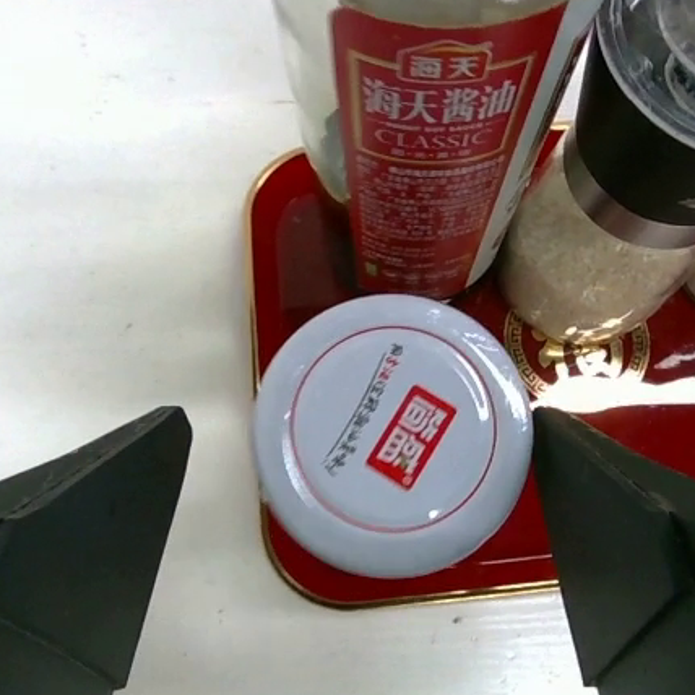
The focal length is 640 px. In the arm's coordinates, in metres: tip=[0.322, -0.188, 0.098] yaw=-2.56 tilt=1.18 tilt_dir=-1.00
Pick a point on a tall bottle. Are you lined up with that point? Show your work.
Tall bottle: pixel (429, 59)
Where the gripper would land if it went straight down: (356, 422)
Offset right in the image: about 0.011 m
Offset up in the image: about 0.046 m
Image right, in the arm's axes = (cos(yaw), sin(yaw)) = (cos(-2.56), sin(-2.56)) = (-0.836, -0.549)
Image up, in the arm's axes = (-sin(yaw), cos(yaw)) = (0.549, -0.836)
Move = offset right * image right + offset up * image up = 0.011 * (-0.836, -0.549) + 0.046 * (0.549, -0.836) = (0.016, -0.044) m
Target = tip + move = (0.322, -0.188) + (0.016, -0.044) = (0.338, -0.232) m
Distance to move = sqrt(0.016^2 + (-0.044)^2) = 0.047 m
Lined up (within 0.02 m)? 0.047 >= 0.02, so no
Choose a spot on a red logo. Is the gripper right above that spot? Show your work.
Red logo: pixel (408, 444)
Where the gripper would land if it went straight down: (356, 422)
Offset right in the image: about 0.011 m
Offset up in the image: about -0.007 m
Image right, in the arm's axes = (cos(yaw), sin(yaw)) = (cos(-2.56), sin(-2.56)) = (-0.836, -0.549)
Image up, in the arm's axes = (-sin(yaw), cos(yaw)) = (0.549, -0.836)
Move = offset right * image right + offset up * image up = 0.011 * (-0.836, -0.549) + (-0.007) * (0.549, -0.836) = (-0.013, 0.000) m
Target = tip + move = (0.322, -0.188) + (-0.013, 0.000) = (0.309, -0.188) m
Distance to move = sqrt((-0.013)^2 + 0.000^2) = 0.013 m
Lined up (within 0.02 m)? 0.013 < 0.02, so yes
